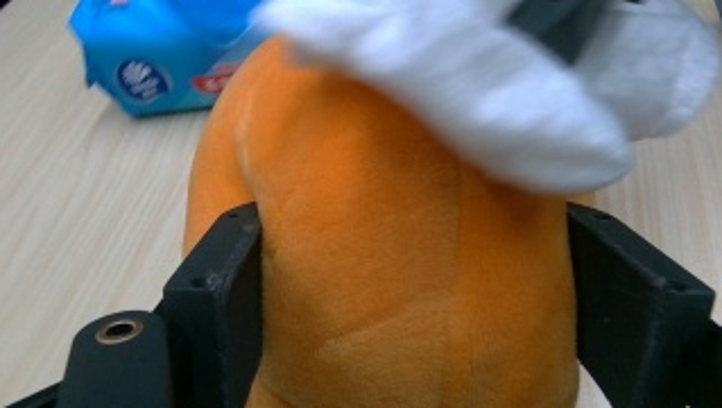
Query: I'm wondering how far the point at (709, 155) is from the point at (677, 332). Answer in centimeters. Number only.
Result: 18.6
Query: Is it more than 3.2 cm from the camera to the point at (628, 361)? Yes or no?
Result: Yes
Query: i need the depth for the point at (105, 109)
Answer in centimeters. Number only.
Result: 33.7
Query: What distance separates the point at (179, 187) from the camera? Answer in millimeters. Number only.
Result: 273
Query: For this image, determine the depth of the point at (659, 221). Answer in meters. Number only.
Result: 0.198
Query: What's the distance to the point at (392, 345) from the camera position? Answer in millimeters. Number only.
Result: 76
